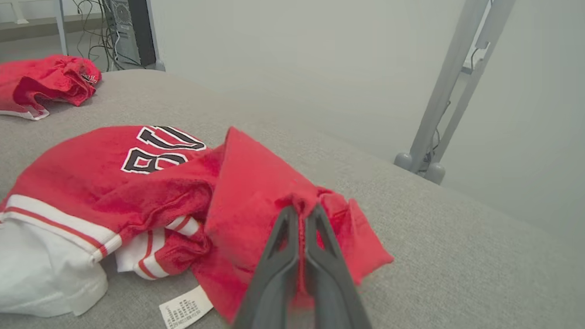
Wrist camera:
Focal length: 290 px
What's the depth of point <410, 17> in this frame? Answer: 22.8 inches
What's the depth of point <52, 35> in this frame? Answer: 74.0 inches
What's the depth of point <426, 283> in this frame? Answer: 8.9 inches
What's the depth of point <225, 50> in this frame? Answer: 35.4 inches
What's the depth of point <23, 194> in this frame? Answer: 8.2 inches
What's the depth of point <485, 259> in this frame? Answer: 10.3 inches
